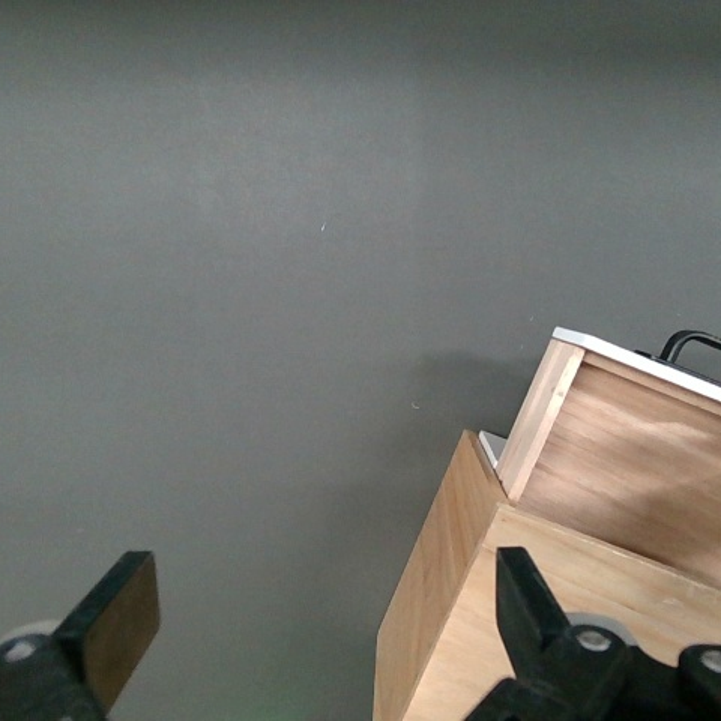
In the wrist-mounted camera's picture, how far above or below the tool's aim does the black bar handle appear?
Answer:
2.0 in up
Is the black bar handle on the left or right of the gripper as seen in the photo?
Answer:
right
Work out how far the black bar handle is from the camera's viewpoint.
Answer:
about 17.2 in
